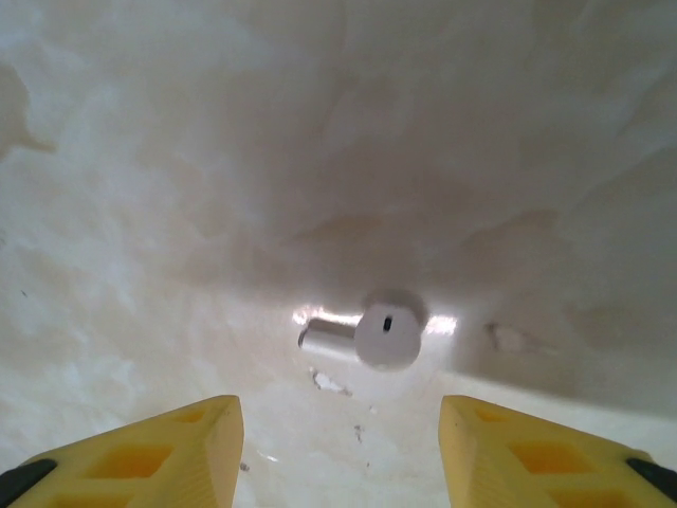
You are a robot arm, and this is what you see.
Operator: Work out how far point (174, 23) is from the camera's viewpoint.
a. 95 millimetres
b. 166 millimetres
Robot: a
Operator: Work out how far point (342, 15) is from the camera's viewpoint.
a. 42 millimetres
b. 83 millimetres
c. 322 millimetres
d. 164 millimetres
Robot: b
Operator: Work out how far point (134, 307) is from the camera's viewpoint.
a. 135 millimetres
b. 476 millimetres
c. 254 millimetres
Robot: a
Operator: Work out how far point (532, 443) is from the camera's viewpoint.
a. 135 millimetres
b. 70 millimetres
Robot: b
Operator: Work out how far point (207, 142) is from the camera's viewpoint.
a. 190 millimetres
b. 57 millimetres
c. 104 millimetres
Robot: c
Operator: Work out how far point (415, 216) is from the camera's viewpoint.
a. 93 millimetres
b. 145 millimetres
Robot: a
